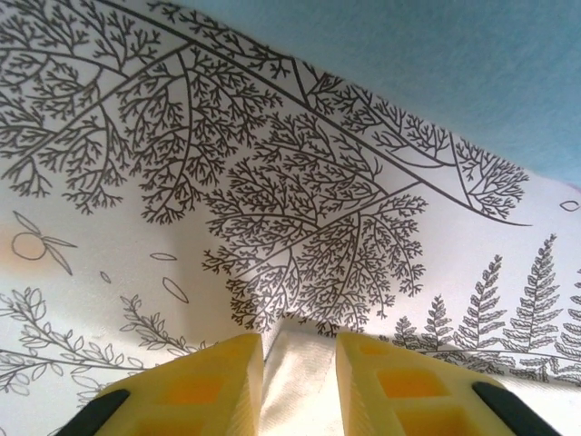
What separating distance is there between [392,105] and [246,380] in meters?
0.067

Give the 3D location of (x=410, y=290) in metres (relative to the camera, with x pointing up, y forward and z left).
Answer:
(-0.021, 0.102, -0.034)

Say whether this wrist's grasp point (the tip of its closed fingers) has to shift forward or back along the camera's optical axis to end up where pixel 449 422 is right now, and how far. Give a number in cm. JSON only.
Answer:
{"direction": "back", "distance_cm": 3.5}

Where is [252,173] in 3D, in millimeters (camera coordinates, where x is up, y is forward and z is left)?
(10, 81, 9)

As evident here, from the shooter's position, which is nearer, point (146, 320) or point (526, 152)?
point (526, 152)

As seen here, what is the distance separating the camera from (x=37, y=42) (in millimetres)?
65

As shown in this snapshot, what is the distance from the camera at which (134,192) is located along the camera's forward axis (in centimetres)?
7.8

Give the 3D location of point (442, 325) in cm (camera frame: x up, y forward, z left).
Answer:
(-3.3, 10.9, -4.6)

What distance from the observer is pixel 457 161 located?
0.090 metres

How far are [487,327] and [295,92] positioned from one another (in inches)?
3.75

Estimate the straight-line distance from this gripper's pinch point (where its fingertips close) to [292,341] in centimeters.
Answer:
0.7

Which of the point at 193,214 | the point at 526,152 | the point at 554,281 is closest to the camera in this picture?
the point at 526,152

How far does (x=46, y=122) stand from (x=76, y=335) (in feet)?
0.171

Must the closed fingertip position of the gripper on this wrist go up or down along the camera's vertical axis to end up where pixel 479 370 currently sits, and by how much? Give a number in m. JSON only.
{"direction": "down", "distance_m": 0.018}

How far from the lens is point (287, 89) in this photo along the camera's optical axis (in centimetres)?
7.6

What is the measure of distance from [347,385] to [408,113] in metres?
0.064

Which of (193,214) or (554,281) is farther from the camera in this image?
(554,281)

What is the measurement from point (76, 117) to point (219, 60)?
31mm

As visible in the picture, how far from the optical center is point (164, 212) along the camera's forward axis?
81 mm

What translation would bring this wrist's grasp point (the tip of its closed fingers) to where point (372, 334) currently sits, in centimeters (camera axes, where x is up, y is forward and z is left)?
(0.0, 1.1, -2.2)

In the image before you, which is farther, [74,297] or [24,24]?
[74,297]

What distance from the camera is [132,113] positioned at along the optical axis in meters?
0.072

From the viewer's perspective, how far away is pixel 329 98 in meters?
0.078

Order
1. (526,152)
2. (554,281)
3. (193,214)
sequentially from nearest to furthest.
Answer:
1. (526,152)
2. (193,214)
3. (554,281)

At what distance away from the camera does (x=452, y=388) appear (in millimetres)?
62

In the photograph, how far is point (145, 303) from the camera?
0.088 m

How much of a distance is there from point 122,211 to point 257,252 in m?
0.033
